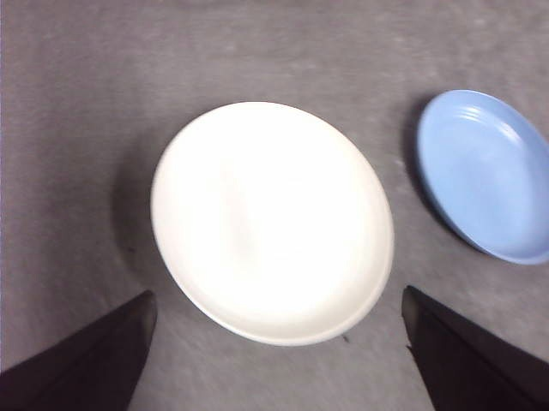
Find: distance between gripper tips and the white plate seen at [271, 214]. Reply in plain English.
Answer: Something like 21.8 cm.
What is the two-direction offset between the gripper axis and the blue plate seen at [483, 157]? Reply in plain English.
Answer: Move 23.2 cm right and 3.5 cm down.
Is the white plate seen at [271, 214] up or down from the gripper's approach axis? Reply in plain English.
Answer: Move the gripper down.
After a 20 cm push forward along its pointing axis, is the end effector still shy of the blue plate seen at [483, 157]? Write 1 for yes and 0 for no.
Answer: 1
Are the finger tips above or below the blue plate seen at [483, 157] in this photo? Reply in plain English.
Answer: The finger tips appear below the blue plate seen at [483, 157] in the photo.
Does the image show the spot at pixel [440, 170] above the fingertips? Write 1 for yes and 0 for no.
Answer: 1.
